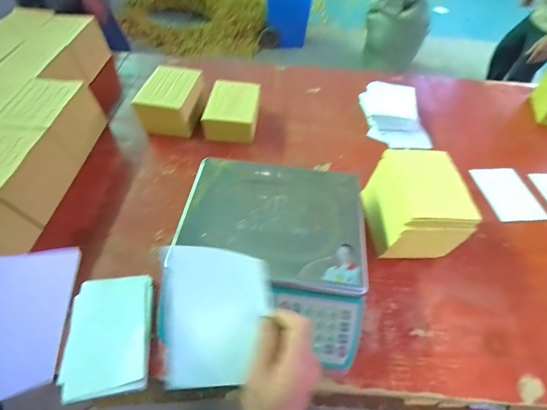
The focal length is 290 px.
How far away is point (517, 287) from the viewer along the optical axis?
1.714 ft

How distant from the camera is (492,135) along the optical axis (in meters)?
0.857

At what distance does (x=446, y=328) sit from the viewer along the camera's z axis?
48.5 centimetres

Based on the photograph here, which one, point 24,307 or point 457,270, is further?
point 457,270

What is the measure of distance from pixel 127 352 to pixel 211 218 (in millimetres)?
235

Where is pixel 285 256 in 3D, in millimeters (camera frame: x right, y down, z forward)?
(17, 78, 439)

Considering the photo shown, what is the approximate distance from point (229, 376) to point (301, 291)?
156mm

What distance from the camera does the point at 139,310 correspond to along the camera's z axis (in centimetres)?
47.6

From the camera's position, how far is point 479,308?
1.646 feet

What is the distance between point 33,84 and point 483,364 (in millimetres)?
963

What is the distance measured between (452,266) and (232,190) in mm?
429

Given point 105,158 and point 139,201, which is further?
point 105,158

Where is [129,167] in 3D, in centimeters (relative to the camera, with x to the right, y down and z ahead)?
(-32.8, -8.6, 66.3)

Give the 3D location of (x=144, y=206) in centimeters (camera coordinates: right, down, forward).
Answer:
(-25.5, 0.3, 57.7)

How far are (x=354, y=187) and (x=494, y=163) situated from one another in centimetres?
51.5

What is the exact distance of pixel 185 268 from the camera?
31.0 centimetres

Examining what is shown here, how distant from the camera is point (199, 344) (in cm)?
31.6

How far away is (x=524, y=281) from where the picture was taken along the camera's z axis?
1.731 ft

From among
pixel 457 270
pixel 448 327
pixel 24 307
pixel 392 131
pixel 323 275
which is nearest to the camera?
pixel 24 307

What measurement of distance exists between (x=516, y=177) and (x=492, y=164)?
90 millimetres

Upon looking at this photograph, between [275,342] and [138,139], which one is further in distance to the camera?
[138,139]

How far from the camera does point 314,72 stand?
0.893m

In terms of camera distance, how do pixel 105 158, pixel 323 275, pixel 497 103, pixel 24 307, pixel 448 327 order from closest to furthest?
1. pixel 24 307
2. pixel 323 275
3. pixel 448 327
4. pixel 105 158
5. pixel 497 103
